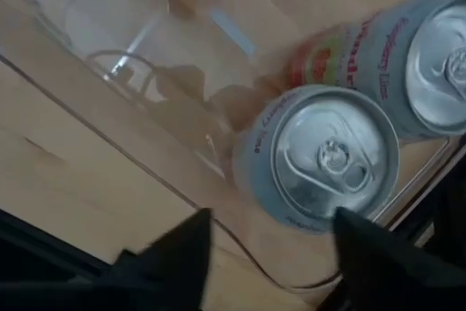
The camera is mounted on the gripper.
I want to touch the silver-grey soda can at <316, 151>. How should I move, in my own frame? Answer in a sentence. -> You'd move 1.8 cm right, 2.1 cm up and 1.2 cm forward.
